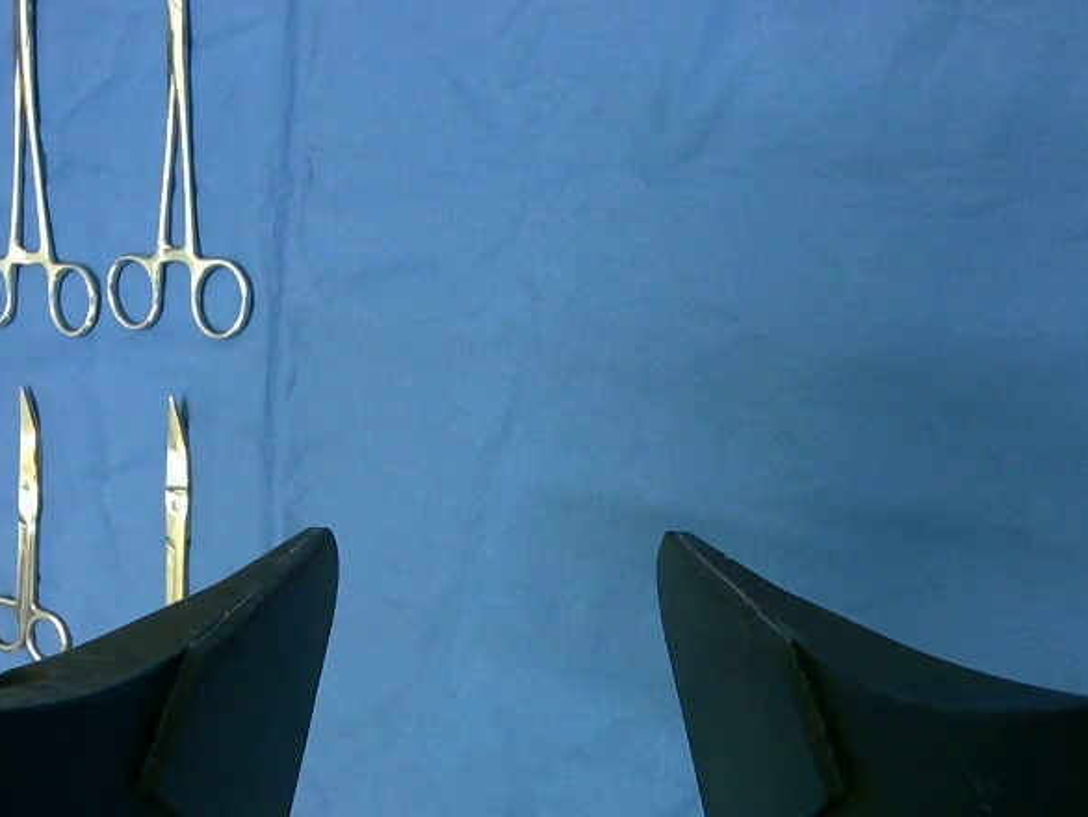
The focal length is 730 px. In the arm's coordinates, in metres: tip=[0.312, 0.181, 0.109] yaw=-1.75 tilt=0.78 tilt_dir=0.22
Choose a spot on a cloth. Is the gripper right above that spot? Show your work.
Cloth: at (615, 273)
Spot straight below the gripper: (599, 452)
Offset right in the picture ≈ 0.004 m
Offset up in the picture ≈ 0.058 m
Picture right, in the arm's axes = (cos(yaw), sin(yaw)) = (cos(-1.75), sin(-1.75)) = (-0.178, -0.984)
Picture up, in the arm's axes = (-sin(yaw), cos(yaw)) = (0.984, -0.178)
Move = offset right × picture right + offset up × picture up = 0.004 × (-0.178, -0.984) + 0.058 × (0.984, -0.178) = (0.056, -0.014) m
New position = tip + move = (0.312, 0.181) + (0.056, -0.014) = (0.368, 0.167) m
Distance to move = √(0.056² + (-0.014)²) = 0.058 m
Lined up (within 0.02 m)? 0.058 ≥ 0.02, so no
